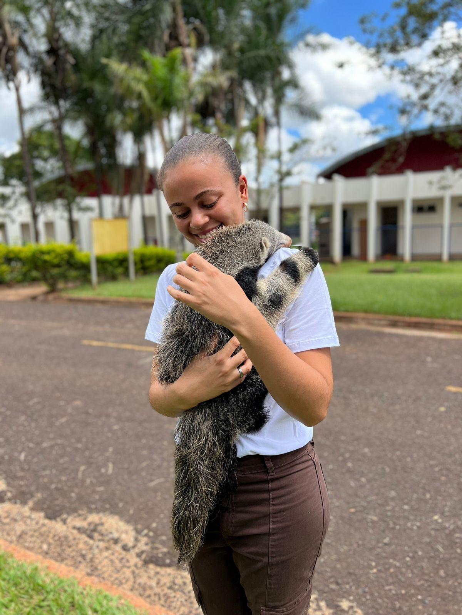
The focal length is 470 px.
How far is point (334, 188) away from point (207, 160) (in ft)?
85.4

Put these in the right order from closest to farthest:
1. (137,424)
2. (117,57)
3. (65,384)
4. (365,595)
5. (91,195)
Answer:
(365,595) → (137,424) → (65,384) → (117,57) → (91,195)

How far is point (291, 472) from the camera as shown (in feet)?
4.98

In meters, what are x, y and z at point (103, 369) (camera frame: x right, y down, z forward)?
(-1.95, 0.95, 7.18)

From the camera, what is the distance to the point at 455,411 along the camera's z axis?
17.4 feet

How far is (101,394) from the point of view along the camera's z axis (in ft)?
20.1

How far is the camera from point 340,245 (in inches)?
1025

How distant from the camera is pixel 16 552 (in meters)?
3.05

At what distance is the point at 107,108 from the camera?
78.1ft

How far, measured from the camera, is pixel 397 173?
29.9 m

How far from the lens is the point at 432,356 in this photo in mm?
7461

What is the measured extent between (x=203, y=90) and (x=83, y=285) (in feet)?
29.4

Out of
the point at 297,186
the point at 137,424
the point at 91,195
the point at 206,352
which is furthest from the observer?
the point at 91,195

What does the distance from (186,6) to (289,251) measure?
23.8 m

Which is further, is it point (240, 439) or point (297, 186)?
point (297, 186)

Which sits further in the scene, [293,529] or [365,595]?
[365,595]

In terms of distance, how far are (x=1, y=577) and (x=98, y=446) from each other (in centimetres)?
195

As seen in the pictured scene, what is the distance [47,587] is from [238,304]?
244 centimetres

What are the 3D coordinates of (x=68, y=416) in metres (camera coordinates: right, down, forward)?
(-1.89, 1.27, 5.46)

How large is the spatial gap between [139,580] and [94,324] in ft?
27.1

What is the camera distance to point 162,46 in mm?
21297

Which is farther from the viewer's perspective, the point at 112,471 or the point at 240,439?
the point at 112,471

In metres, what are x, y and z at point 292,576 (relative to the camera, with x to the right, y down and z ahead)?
(0.19, 0.86, 1.49)
